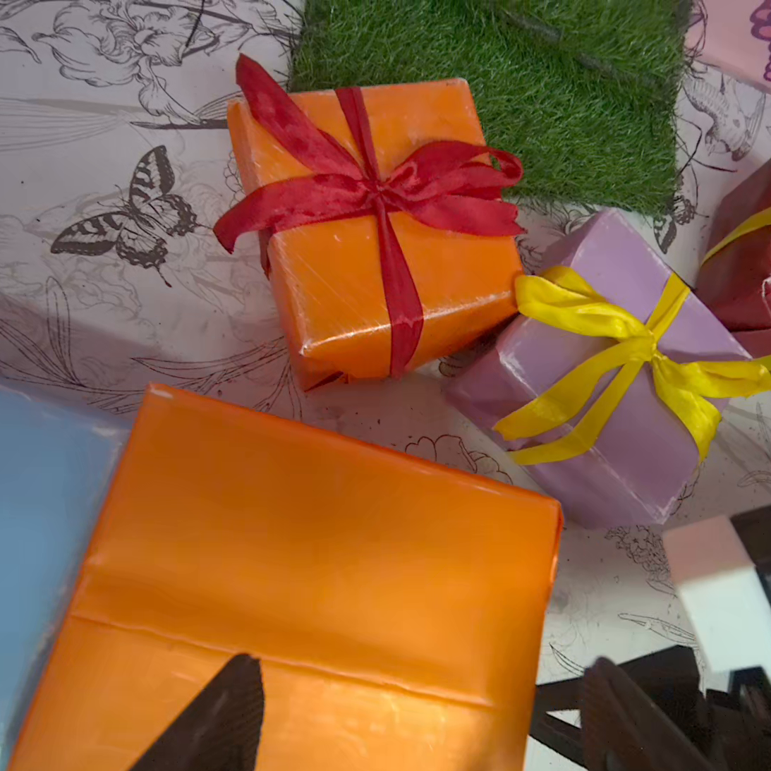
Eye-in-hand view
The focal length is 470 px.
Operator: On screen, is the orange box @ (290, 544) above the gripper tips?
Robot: Yes.
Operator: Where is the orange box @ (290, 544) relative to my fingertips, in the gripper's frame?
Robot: In gripper coordinates, the offset from the fingertips to the orange box @ (290, 544) is 5.1cm left, 3.4cm down and 7.8cm forward.
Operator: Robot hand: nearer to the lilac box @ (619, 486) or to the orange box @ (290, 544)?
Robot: The closer one is the orange box.
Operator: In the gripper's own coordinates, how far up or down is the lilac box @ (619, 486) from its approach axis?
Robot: The up/down offset of the lilac box @ (619, 486) from the tool axis, in the tool frame, is 6.2cm down.
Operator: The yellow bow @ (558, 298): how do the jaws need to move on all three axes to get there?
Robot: 7.2cm right, 2.5cm up and 19.3cm forward, relative to the hand.
